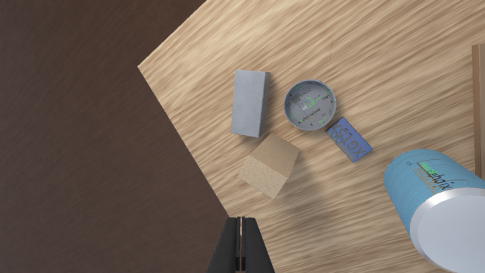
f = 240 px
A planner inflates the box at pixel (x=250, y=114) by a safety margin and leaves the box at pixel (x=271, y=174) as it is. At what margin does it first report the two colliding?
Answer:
0.9 centimetres
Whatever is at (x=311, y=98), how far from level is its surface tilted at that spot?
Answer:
0°
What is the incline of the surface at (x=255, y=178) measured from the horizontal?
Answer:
0°
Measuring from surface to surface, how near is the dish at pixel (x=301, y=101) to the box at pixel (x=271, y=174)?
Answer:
2.6 centimetres
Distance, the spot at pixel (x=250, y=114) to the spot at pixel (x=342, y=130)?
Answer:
11.3 centimetres
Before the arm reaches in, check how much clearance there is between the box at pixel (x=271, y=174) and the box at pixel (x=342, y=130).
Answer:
3.9 centimetres
